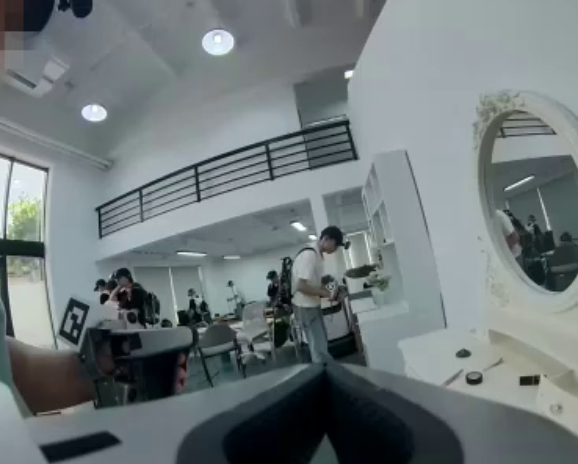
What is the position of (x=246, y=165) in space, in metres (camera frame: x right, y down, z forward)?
(-0.759, -1.176, 4.152)

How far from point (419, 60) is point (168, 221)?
459.3 cm

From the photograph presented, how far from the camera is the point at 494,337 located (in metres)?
0.596

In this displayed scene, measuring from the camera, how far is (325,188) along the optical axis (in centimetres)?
375.2

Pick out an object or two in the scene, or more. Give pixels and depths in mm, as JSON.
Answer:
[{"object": "railed mezzanine", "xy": [224, 173], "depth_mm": 4221}]

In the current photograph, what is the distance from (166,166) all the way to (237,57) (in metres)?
2.558

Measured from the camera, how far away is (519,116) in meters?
0.454

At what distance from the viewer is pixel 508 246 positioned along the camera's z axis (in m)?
0.646

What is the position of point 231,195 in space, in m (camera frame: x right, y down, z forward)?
(-1.020, -0.647, 4.146)

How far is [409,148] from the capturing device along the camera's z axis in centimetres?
144.7

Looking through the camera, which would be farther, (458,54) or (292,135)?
(292,135)

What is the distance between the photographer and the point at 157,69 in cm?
408.9

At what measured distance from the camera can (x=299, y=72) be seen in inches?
155.95

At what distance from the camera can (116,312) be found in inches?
11.30

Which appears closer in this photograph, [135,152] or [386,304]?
[386,304]

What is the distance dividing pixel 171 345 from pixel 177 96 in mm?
5660

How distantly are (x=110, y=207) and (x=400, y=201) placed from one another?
5800mm

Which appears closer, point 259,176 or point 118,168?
point 259,176
